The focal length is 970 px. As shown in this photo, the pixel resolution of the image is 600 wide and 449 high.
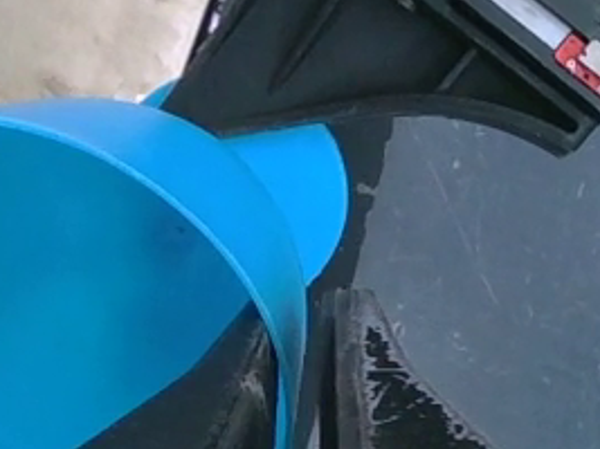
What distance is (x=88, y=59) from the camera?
421 mm

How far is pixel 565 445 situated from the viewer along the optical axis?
55.0 centimetres

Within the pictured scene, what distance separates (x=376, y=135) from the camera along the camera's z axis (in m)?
0.495

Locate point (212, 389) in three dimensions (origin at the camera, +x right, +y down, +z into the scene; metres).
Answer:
(-0.009, 0.018, 0.107)

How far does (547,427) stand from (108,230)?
16.37 inches

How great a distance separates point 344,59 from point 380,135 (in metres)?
0.230

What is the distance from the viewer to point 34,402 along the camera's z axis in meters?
0.183

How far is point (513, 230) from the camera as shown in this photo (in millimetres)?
543

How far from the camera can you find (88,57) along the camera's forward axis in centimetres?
42.1

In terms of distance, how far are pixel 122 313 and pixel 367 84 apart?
4.32 inches

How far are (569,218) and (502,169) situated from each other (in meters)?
0.060

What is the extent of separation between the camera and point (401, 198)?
50.1 cm

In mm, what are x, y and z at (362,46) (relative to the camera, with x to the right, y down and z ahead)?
(18, -50, 266)

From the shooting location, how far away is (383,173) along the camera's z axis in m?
0.495

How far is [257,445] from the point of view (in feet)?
0.361

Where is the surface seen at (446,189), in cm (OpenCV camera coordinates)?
(8.0, -1.9, 51.9)
